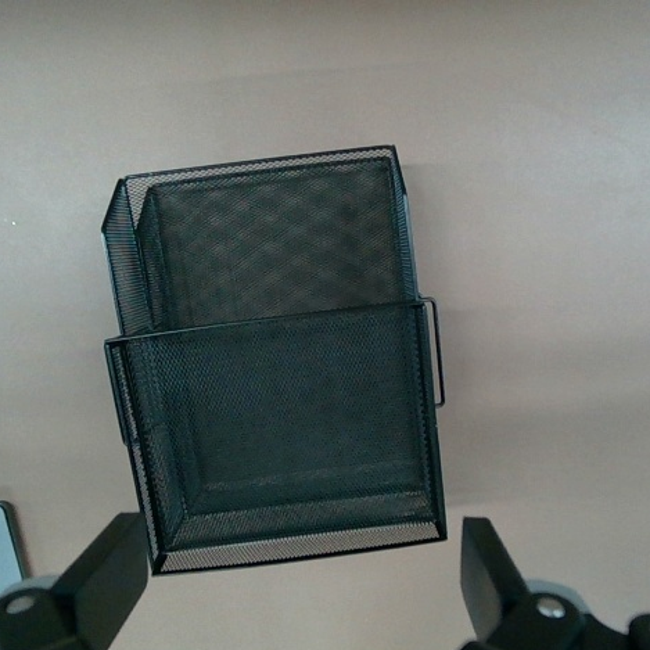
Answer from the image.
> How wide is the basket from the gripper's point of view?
approximately 25.9 cm
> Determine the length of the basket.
approximately 37.6 cm
